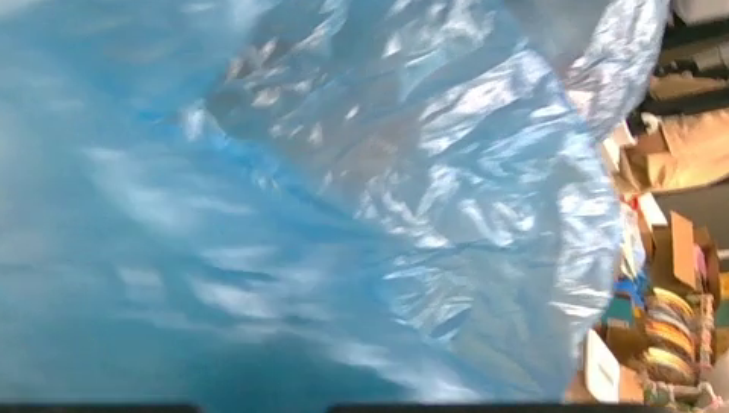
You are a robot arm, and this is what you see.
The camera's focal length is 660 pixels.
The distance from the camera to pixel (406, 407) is 3.5 cm.
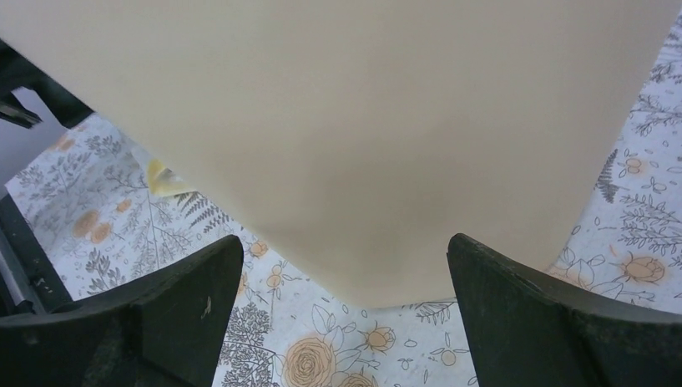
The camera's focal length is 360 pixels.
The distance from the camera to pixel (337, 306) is 27.5 cm.
